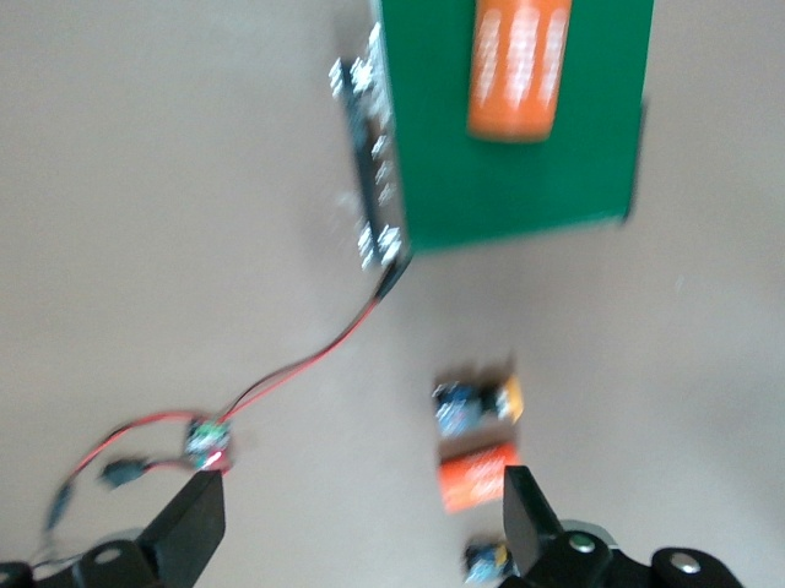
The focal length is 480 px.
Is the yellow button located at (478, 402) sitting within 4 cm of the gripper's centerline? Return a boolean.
false
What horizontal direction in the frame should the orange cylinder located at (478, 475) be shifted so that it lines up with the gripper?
left
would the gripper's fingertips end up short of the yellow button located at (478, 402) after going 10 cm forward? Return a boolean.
true
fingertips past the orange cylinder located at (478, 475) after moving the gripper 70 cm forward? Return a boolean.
true
